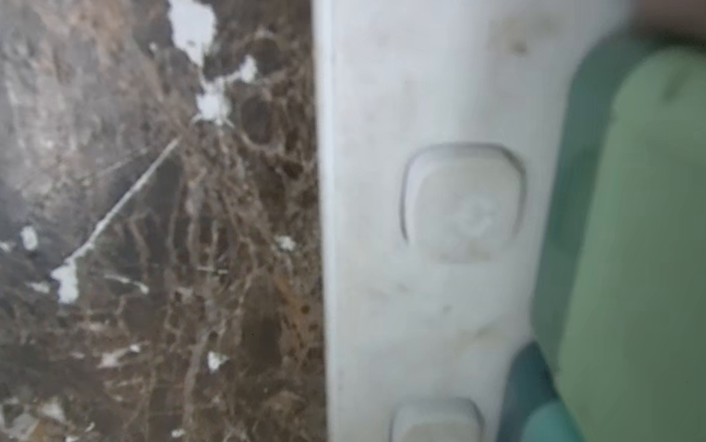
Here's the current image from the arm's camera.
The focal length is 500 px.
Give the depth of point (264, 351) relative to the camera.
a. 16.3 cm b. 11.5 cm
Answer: b
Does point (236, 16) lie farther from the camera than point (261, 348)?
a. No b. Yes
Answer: a
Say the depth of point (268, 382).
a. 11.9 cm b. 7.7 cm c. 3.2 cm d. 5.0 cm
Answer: a
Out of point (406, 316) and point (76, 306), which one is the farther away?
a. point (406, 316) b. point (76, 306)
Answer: b
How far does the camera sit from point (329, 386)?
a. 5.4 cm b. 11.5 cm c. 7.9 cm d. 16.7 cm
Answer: c
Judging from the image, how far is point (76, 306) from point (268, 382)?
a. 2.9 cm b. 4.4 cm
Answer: b
